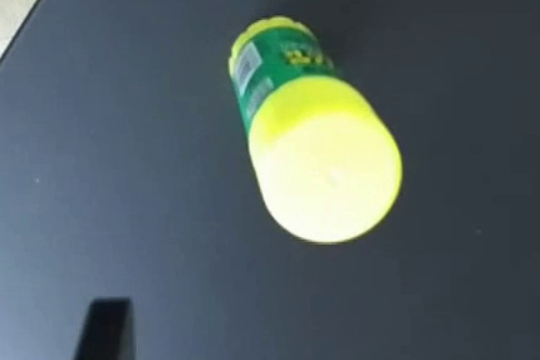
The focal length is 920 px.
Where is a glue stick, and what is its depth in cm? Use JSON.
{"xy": [320, 136], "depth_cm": 19.6}
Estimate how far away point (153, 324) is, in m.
0.338
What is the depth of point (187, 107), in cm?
30.8
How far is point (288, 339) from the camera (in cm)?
34.2
